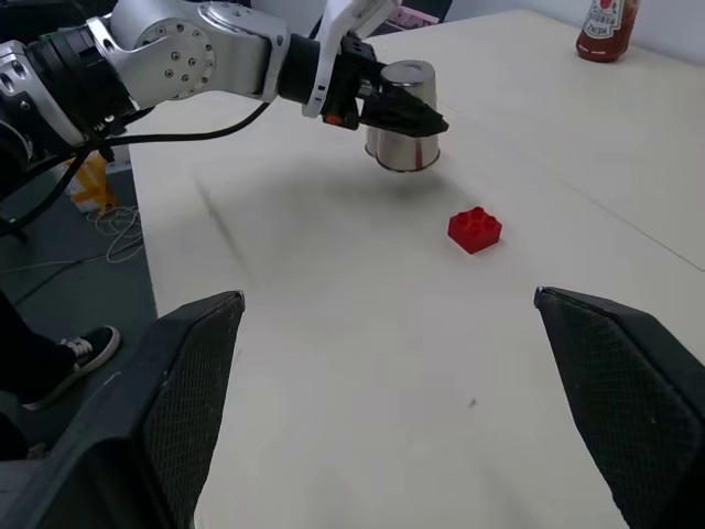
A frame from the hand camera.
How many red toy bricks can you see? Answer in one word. One
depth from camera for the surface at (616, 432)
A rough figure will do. ~73 millimeters
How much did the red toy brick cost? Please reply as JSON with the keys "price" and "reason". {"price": null, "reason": "The photo can't show what the brick cost."}
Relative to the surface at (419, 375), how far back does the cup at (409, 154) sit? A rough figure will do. ~143 millimeters
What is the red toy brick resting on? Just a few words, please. On the white table
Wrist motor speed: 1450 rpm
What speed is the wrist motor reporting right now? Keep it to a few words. 1450 rpm
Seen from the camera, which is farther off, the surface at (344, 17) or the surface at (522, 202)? the surface at (522, 202)
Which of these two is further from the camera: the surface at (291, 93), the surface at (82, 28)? the surface at (291, 93)
